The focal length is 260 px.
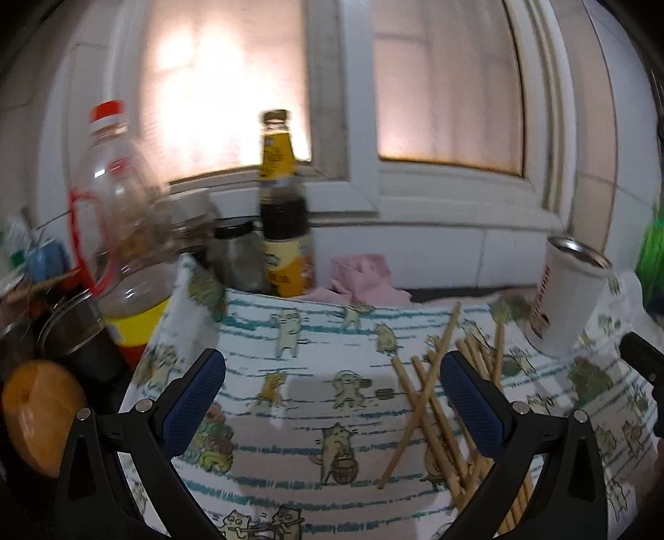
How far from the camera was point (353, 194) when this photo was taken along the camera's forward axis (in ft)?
1.033

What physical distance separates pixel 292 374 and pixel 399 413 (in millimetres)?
103

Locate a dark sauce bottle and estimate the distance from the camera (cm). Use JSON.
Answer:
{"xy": [284, 207], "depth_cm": 26.5}

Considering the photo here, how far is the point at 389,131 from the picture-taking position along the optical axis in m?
0.355

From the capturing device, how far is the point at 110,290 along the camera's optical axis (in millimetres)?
153

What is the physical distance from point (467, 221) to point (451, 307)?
13.1cm

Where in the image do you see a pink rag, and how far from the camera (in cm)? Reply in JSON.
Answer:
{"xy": [365, 278], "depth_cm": 30.5}

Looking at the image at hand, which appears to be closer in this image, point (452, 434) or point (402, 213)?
point (452, 434)

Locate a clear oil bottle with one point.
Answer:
[120, 232]

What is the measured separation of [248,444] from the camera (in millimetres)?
156

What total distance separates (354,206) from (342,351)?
18.3cm

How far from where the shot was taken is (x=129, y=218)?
0.162 meters

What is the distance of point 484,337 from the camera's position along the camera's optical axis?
248 millimetres

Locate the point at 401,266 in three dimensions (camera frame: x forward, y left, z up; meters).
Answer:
(0.348, -0.100, 0.016)

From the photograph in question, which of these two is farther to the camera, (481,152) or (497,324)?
(481,152)

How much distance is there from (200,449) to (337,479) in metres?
0.105

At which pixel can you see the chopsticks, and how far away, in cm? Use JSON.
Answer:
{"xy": [444, 423], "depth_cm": 16.2}

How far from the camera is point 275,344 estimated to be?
24.2cm

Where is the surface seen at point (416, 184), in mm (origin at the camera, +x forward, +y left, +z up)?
(364, -134, 146)

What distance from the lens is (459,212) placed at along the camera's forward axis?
322 millimetres

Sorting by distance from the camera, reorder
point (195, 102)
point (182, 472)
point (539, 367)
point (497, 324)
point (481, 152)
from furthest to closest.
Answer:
point (481, 152) > point (195, 102) > point (497, 324) > point (539, 367) > point (182, 472)
